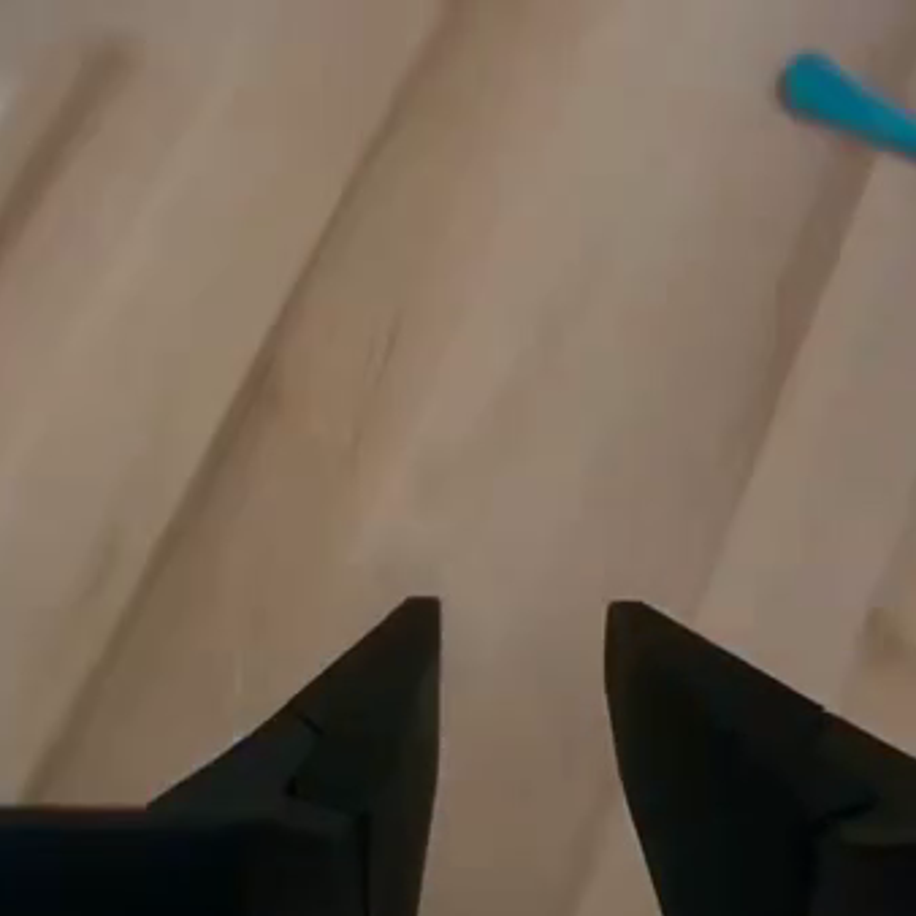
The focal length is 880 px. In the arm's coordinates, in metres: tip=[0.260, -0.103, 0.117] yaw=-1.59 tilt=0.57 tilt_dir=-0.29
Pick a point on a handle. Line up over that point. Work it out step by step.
Handle: pixel (825, 96)
Where the gripper would land: (415, 662)
Gap right in the image ≈ 0.124 m
Gap up in the image ≈ 0.171 m
Image right, in the arm's axes = (cos(yaw), sin(yaw)) = (cos(-1.59), sin(-1.59)) = (-0.019, -1.000)
Image up, in the arm's axes = (-sin(yaw), cos(yaw)) = (1.000, -0.019)
Move = gap right · image right + gap up · image up = 0.124 · (-0.019, -1.000) + 0.171 · (1.000, -0.019) = (0.169, -0.127) m
Target = tip + move = (0.260, -0.103) + (0.169, -0.127) = (0.429, -0.230) m
Length of the move = √(0.169² + (-0.127)²) = 0.211 m
Already lined up (within 0.02 m)? 0.211 ≥ 0.02, so no
